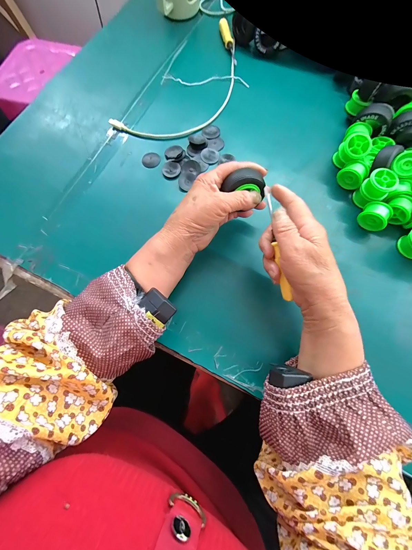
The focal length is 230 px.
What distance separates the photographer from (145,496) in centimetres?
17.6

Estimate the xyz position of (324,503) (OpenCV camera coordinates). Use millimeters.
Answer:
(93, 178, 184)

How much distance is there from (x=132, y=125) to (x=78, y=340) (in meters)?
0.344

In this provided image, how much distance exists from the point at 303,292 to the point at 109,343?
177 mm

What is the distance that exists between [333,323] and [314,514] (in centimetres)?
14.7

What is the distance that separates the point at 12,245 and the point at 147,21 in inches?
18.92

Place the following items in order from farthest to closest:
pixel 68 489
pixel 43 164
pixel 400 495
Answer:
pixel 43 164 → pixel 400 495 → pixel 68 489

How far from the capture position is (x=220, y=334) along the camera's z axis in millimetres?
282

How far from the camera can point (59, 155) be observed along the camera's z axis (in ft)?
1.162

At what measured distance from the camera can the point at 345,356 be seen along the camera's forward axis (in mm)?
202

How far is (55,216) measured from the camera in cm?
32.3

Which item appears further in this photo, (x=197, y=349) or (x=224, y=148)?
(x=224, y=148)

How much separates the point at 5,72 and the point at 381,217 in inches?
41.96

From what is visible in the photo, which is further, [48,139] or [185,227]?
[48,139]

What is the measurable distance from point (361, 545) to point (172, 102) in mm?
566

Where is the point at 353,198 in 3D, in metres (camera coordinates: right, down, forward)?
(0.212, -0.110, 0.338)

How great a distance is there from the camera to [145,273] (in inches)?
9.65

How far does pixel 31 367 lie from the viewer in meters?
0.185

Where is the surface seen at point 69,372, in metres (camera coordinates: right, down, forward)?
(-0.111, 0.079, 0.190)

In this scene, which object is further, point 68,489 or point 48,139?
point 48,139

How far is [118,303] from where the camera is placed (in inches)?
8.62

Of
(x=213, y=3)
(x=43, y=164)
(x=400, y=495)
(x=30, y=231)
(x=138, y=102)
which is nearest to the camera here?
(x=400, y=495)

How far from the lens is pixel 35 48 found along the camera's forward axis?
74.6 centimetres
